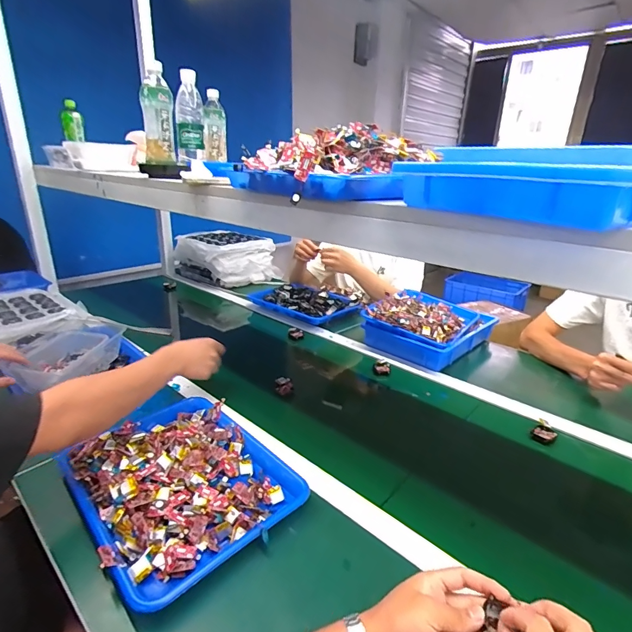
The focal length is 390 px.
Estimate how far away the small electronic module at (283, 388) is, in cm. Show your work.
Opposite edges: (283, 377), (283, 397)
Real size: about 4.4 cm
Size in pixels = 397 - 377 = 20 px
Depth = focal length * real size / size in pixels = 390 * 4.4 / 20 = 85.8 cm
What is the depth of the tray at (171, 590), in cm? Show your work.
Opposite edges: (108, 573), (303, 478)
Real size: about 32.3 cm
Size in pixels = sqrt((303 - 108)^2 + (573 - 478)^2) = 217 px
Depth = focal length * real size / size in pixels = 390 * 32.3 / 217 = 58.1 cm
